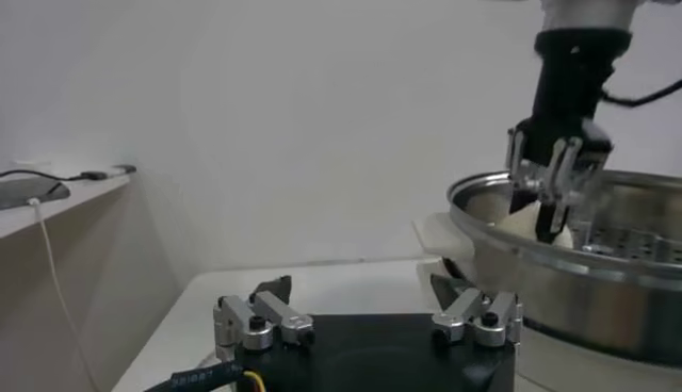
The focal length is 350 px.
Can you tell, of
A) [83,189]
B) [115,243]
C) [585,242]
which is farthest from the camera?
[115,243]

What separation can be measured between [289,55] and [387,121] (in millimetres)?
208

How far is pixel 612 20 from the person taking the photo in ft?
0.883

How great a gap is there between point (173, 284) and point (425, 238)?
1.963 feet

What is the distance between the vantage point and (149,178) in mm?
666

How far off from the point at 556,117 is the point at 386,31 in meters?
0.382

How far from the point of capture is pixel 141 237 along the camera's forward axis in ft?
2.296

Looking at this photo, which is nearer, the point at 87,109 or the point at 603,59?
the point at 603,59

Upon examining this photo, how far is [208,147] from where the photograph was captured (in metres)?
0.652

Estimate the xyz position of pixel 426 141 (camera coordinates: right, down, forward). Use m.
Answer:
(0.160, -0.114, 0.657)

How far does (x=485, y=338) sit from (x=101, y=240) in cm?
77.3

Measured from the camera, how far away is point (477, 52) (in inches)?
24.14

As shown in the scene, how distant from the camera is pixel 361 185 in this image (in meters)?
0.680

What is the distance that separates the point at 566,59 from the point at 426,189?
0.406 meters

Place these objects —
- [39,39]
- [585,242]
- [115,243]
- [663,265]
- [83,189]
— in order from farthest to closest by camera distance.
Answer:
[115,243] → [39,39] → [83,189] → [585,242] → [663,265]

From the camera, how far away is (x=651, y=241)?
0.414 m

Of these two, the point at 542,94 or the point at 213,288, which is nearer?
the point at 542,94

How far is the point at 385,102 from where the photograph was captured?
0.636 metres

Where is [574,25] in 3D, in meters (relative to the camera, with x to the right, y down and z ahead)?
(0.188, -0.142, 0.279)

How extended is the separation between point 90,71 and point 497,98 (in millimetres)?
724

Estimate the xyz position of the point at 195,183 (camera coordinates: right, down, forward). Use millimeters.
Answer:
(-279, -35, 671)

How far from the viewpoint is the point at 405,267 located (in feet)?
2.249

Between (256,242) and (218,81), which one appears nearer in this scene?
(218,81)
